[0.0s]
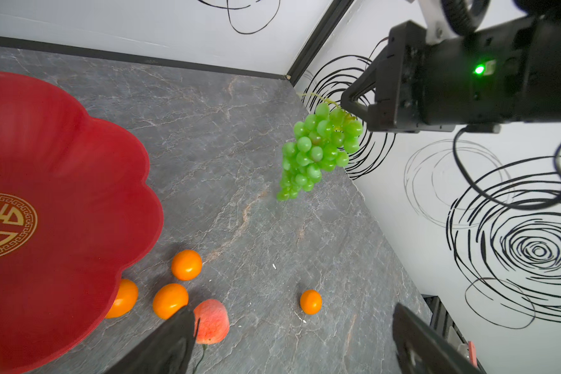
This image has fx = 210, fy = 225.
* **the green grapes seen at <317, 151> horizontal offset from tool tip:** Right: 3.1 cm.
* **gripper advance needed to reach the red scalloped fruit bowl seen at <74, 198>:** 14.2 cm.
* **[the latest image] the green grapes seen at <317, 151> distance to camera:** 26.4 cm.
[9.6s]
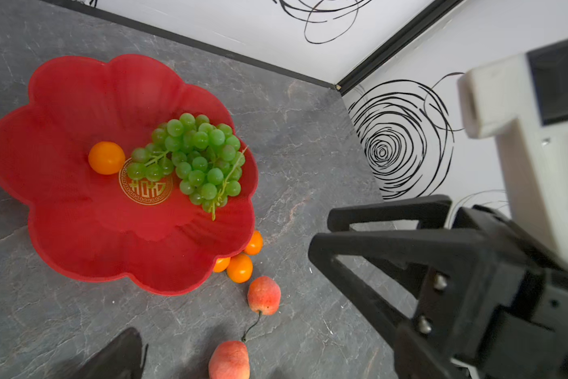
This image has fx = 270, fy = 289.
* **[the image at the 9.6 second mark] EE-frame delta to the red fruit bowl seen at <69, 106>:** Left: 19.9 cm, up: 3.0 cm, forward: 22.0 cm.
